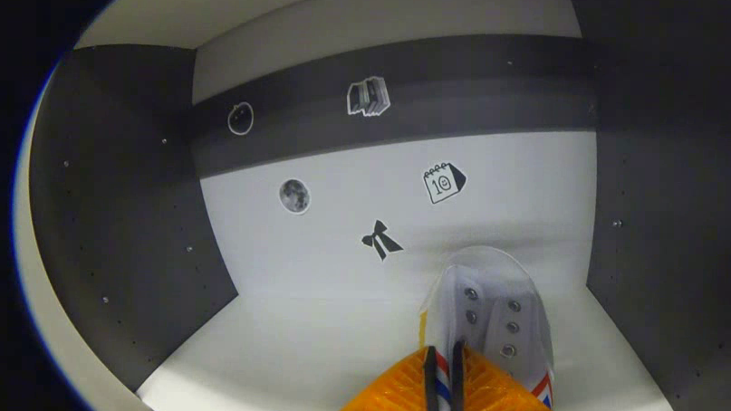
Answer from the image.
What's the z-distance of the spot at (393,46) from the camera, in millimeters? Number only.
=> 239
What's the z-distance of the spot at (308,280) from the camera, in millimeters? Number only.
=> 341
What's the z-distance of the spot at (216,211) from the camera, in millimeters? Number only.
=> 351
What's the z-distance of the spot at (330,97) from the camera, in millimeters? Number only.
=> 270
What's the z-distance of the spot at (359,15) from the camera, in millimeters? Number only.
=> 237
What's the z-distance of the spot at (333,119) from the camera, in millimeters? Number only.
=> 275
